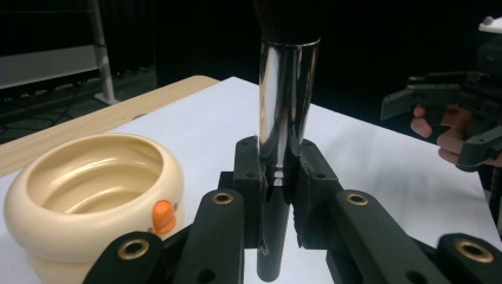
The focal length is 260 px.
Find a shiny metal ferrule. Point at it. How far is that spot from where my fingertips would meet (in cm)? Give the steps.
Where the fingertips would meet: pixel (272, 159), depth ≈ 11.4 cm
Shiny metal ferrule: pixel (288, 60), depth ≈ 6.6 cm
Ahead = object depth − fingertip depth = 6.6 − 11.4 = -4.8 cm
Right of the fingertips ≈ 0.0 cm
Down from the fingertips ≈ -2.8 cm
Total distance = √(ahead² + right² + down²) = √((-4.8)² + 0.0² + (-2.8)²) = 5.6 cm
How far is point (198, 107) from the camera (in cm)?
46.2
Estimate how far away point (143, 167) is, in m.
0.216
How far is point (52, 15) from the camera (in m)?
1.422
